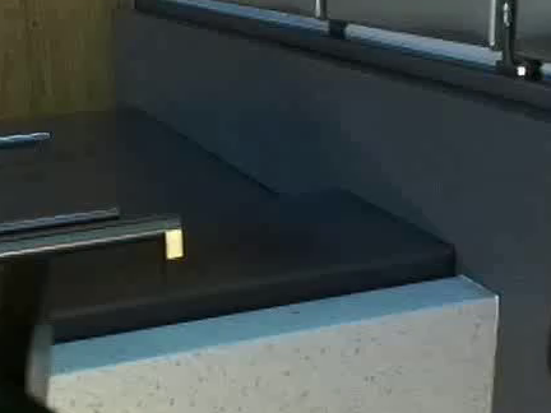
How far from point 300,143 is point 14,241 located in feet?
1.058

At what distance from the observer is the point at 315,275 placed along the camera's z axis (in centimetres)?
56.9

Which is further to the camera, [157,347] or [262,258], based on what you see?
[262,258]

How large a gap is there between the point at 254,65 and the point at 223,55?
0.244ft

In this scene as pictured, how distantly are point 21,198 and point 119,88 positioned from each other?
53.1cm

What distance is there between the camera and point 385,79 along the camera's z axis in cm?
67.2

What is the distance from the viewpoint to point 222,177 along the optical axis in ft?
2.949

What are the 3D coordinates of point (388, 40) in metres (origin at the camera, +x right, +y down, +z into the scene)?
(0.080, -0.122, 0.704)

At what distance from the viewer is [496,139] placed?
22.41 inches

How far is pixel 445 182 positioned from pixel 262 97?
289 millimetres

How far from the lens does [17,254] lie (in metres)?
0.540

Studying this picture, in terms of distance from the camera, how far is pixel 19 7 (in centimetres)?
130.8

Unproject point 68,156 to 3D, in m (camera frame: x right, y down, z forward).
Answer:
(-0.222, -0.054, 0.980)

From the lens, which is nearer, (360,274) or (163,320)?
(163,320)

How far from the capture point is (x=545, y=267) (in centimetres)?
54.1

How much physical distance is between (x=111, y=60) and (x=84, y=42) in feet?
0.156

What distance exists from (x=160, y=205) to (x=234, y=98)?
175 millimetres

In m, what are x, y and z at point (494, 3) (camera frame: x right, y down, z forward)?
(0.127, -0.121, 0.582)

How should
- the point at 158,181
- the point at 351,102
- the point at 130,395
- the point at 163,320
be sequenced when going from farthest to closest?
the point at 158,181 → the point at 351,102 → the point at 163,320 → the point at 130,395

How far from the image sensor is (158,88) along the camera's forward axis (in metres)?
1.152

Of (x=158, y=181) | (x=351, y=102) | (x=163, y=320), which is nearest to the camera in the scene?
(x=163, y=320)

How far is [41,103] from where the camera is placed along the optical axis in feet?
4.468

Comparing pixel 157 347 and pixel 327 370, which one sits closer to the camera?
pixel 157 347
